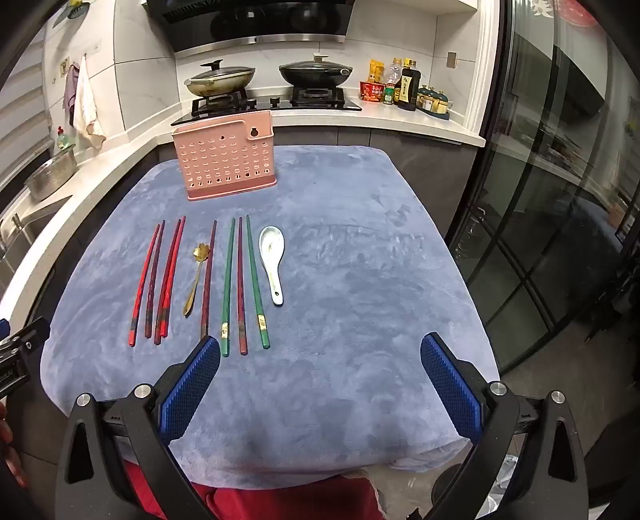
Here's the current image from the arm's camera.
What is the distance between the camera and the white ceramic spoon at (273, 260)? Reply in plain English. Somewhere near 327 millimeters.
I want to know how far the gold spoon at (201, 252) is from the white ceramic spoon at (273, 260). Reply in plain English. Just about 110 millimeters.
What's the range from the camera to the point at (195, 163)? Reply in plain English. About 384 millimeters from the camera.
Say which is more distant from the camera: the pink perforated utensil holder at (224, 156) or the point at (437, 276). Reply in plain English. It's the pink perforated utensil holder at (224, 156).
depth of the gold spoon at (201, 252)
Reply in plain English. It's 328 millimeters away.
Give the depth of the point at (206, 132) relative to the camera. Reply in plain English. Around 347 millimeters.
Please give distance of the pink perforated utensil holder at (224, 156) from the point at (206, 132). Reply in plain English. About 59 millimeters apart.
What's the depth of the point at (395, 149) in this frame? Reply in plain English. Around 848 millimeters.
